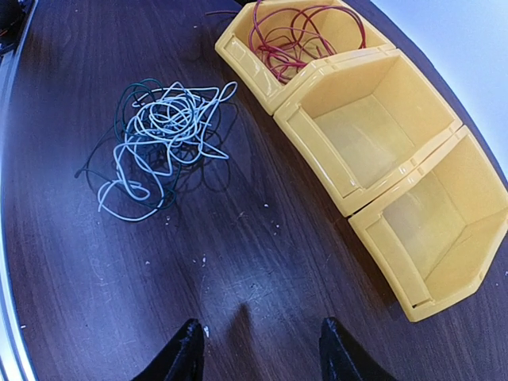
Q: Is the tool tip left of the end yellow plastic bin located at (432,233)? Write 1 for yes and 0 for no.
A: 1
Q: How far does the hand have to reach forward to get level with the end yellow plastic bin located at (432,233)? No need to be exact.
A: 16 centimetres
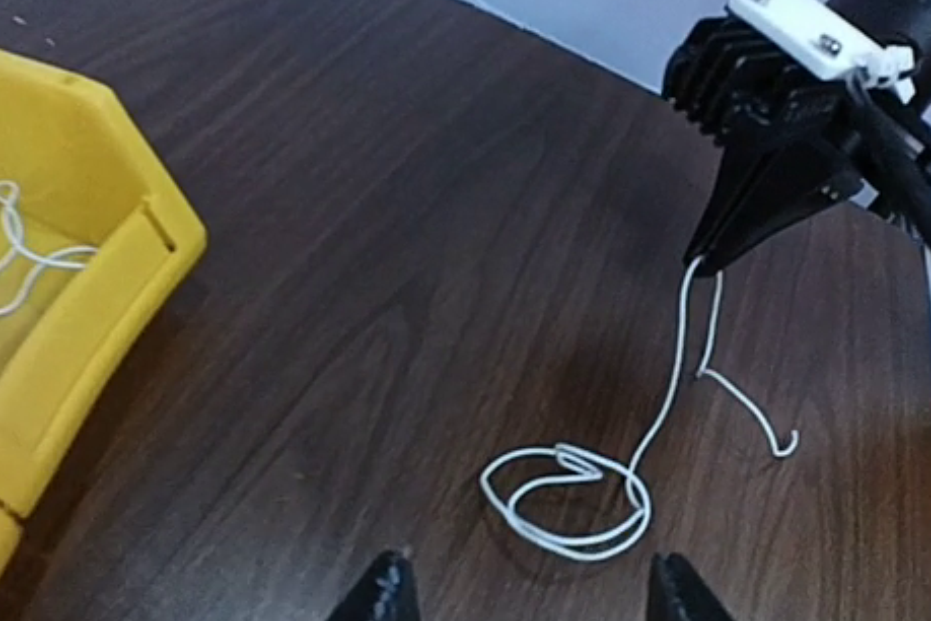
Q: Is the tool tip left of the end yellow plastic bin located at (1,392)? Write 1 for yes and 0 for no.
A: 0
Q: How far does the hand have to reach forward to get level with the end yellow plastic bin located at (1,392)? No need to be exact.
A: 5 centimetres
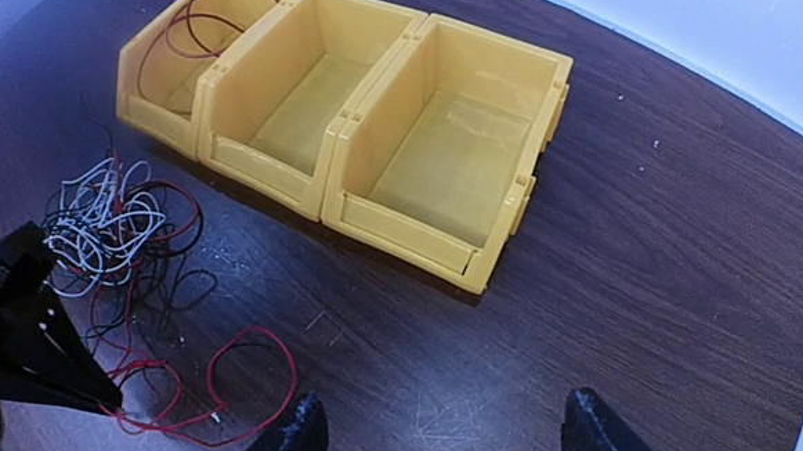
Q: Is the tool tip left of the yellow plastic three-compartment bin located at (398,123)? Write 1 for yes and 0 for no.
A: 0
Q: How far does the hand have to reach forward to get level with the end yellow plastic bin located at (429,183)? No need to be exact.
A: 26 centimetres
